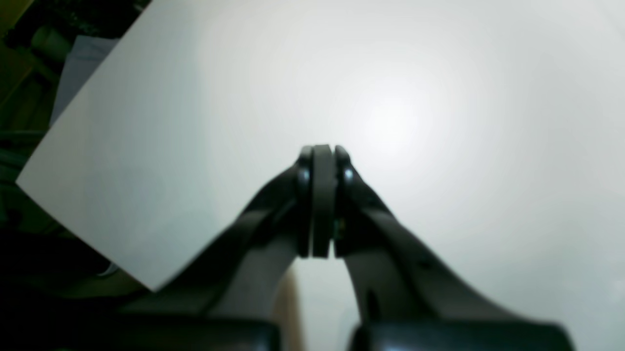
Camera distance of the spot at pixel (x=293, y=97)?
The image puts the spot at pixel (x=293, y=97) at a depth of 9.0 inches.
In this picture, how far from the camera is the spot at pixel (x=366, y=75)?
The camera sees the spot at pixel (x=366, y=75) at a depth of 8.9 inches.
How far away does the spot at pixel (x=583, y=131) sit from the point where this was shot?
The range from the camera to the spot at pixel (x=583, y=131) is 8.0 inches.
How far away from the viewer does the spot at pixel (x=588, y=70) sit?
The estimated depth of the spot at pixel (x=588, y=70) from the camera is 8.3 inches.
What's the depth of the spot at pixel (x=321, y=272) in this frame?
The spot at pixel (x=321, y=272) appears at a camera distance of 7.8 inches.
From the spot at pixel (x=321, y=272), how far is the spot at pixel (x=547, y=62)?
From the spot at pixel (x=321, y=272) to the spot at pixel (x=547, y=62) it is 9.9 inches.
